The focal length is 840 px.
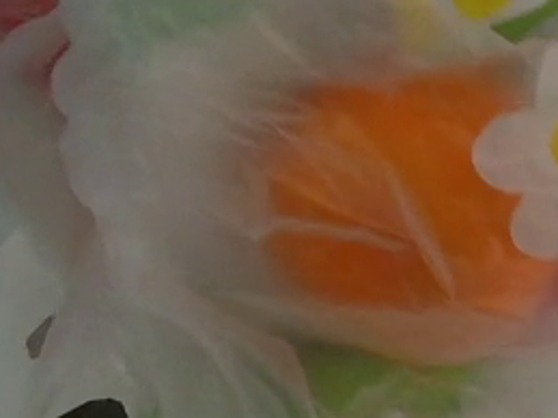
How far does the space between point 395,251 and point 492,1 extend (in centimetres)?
5.4

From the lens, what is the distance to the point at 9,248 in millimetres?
292

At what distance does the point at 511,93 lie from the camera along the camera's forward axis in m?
0.163

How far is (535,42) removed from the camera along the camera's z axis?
162 millimetres

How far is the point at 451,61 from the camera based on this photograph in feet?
0.546

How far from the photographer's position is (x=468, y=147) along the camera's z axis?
166mm

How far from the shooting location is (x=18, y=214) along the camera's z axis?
29.3 cm

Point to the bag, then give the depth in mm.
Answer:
[358, 104], 173 mm

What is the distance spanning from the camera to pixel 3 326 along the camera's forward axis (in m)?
0.288

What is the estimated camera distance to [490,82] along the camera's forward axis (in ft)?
0.538

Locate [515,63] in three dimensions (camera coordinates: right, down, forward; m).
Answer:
(0.047, -0.029, 0.163)

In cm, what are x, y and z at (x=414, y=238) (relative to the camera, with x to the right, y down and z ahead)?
(2.8, 0.6, 17.3)
